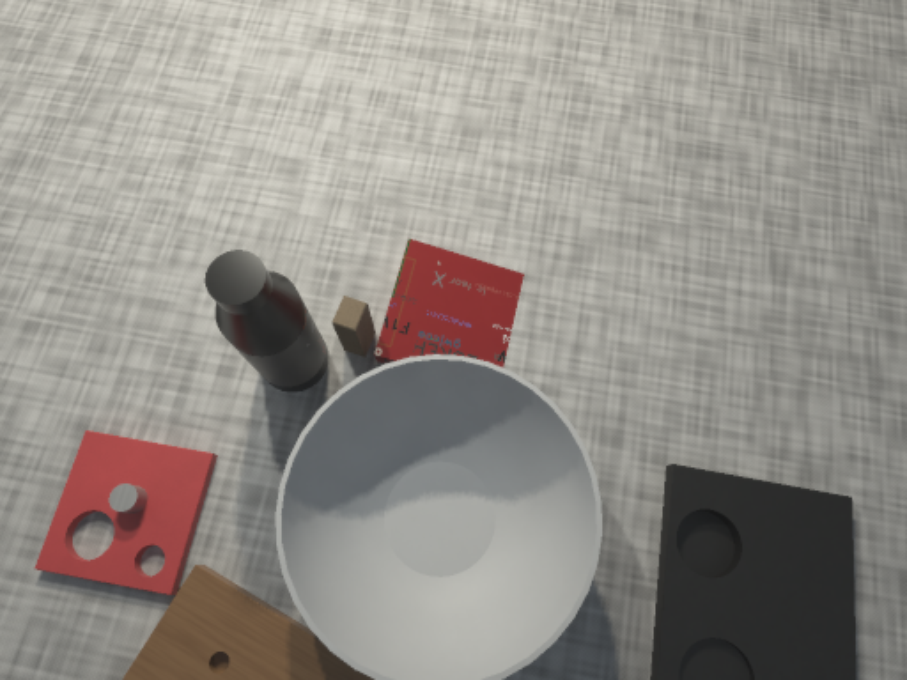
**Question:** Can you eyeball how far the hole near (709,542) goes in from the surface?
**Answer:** 1 cm

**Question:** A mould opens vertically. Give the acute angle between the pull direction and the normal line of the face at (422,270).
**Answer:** 10°

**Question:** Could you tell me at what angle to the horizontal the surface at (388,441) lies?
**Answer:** 43°

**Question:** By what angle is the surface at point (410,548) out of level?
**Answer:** 0°

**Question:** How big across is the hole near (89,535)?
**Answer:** 3 cm

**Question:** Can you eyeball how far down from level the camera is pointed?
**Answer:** 71°

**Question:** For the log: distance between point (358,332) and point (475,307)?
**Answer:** 9 cm

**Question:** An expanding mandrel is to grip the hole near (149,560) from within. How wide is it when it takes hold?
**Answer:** 2 cm

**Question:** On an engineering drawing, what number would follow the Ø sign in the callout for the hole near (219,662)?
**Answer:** 1 cm

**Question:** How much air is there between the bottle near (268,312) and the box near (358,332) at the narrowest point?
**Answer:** 1 cm

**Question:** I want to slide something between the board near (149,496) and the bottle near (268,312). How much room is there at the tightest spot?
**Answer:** 6 cm

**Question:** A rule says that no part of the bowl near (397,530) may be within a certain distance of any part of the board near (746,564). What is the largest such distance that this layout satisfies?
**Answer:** 7 cm

